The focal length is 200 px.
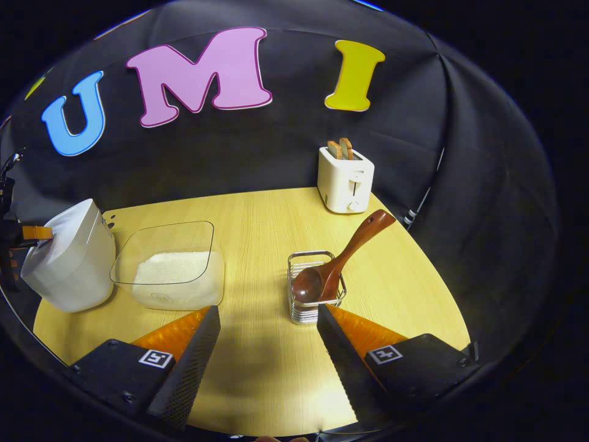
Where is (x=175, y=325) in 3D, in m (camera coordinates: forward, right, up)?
(0.093, -0.074, -0.077)

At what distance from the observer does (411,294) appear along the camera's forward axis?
317mm

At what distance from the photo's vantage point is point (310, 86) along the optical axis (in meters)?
0.398

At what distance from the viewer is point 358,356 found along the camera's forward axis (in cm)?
7.2

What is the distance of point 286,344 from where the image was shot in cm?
25.5

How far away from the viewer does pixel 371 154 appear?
595 mm

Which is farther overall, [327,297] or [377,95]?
[377,95]

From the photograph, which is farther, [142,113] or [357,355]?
[142,113]

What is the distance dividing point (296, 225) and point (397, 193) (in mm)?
444

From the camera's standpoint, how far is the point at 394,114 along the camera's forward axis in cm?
48.0

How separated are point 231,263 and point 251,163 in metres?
0.348

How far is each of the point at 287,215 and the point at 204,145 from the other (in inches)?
12.92

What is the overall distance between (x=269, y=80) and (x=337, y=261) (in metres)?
0.474

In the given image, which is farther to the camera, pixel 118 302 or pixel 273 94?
pixel 273 94

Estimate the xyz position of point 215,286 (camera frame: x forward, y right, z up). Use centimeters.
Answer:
(28.8, -12.6, -12.3)

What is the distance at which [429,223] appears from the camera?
0.611m

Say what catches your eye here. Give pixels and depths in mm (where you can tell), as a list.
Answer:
- wooden spoon [335,268]: 258 mm
- chopstick holder [310,313]: 260 mm
- toaster [345,181]: 472 mm
- clear tub [211,288]

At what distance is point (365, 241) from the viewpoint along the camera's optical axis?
24.5 centimetres
